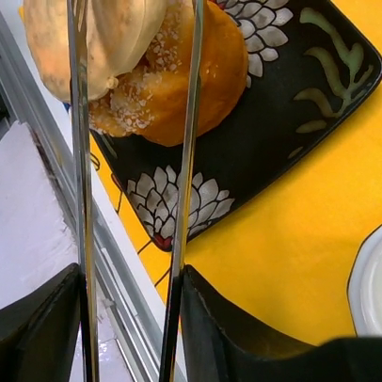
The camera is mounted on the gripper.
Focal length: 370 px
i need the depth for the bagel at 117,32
I'd say 18.7 centimetres.
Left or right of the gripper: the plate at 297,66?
Looks like right.
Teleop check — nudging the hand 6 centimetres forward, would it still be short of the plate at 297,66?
yes
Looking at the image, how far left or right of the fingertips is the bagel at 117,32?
Just about 0.9 centimetres to the left.
